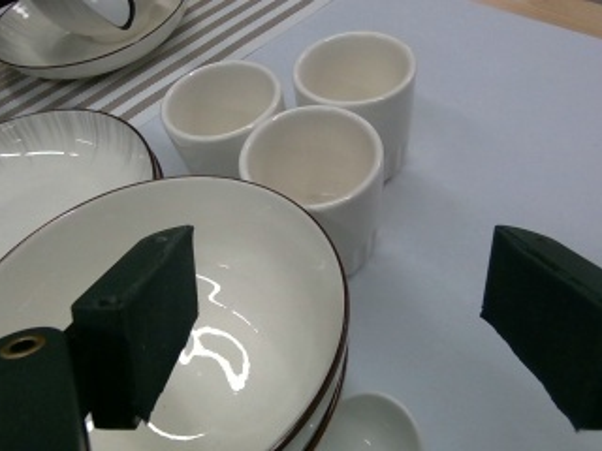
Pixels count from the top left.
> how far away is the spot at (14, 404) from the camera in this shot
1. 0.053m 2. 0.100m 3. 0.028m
1
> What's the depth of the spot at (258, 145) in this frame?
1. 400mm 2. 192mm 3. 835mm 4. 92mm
2
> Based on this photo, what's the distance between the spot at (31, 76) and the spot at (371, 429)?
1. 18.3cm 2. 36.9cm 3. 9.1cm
2
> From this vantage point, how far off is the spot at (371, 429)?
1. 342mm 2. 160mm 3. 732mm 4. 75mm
2
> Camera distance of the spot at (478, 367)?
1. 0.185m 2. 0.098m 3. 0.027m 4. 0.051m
1
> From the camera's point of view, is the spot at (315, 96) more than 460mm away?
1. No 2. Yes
1
